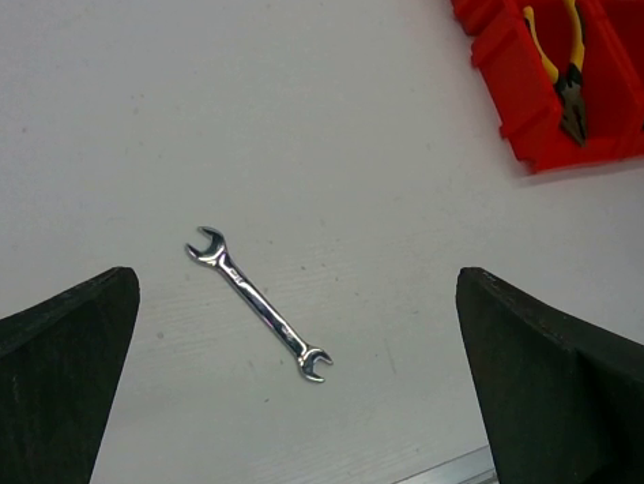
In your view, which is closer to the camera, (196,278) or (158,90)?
(196,278)

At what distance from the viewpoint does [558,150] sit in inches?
19.94

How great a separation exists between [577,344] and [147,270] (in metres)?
0.35

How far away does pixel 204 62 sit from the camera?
1.520ft

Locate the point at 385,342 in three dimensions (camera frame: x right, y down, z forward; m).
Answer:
(0.051, 0.081, 0.433)

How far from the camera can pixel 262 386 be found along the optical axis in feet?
1.28

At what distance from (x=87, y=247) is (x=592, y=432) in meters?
0.37

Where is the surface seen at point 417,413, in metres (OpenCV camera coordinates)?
(0.075, 0.134, 0.423)

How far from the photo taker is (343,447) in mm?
397

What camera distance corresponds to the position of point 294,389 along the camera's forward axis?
398 millimetres

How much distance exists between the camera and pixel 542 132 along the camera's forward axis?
19.63 inches

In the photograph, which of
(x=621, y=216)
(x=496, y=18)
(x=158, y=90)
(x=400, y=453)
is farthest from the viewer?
(x=621, y=216)

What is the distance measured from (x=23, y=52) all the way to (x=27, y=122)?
6.4 cm

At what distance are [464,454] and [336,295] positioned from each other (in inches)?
6.32

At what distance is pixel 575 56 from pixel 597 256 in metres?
0.21

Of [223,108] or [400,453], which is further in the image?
[223,108]

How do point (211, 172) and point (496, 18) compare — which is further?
point (496, 18)

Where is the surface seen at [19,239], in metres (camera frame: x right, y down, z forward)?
(-0.212, -0.002, 0.369)

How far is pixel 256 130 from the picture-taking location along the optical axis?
45.8cm

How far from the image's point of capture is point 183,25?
1.538ft

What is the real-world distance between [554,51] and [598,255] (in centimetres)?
22.0

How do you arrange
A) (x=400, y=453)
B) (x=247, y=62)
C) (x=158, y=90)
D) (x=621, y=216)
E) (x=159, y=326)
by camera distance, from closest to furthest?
(x=159, y=326)
(x=400, y=453)
(x=158, y=90)
(x=247, y=62)
(x=621, y=216)

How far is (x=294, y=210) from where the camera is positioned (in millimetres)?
446
